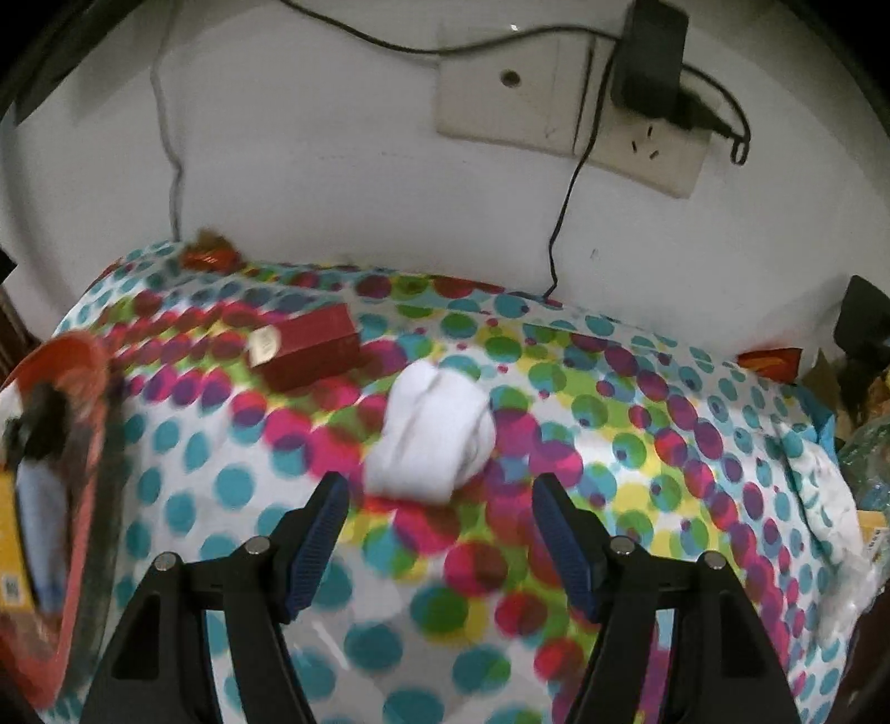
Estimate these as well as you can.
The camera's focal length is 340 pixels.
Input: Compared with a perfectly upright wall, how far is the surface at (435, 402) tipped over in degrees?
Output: 80
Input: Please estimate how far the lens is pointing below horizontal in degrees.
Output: 48
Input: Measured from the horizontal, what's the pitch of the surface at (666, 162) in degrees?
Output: 88
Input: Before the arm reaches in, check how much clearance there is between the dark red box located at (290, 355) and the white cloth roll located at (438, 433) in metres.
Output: 0.050
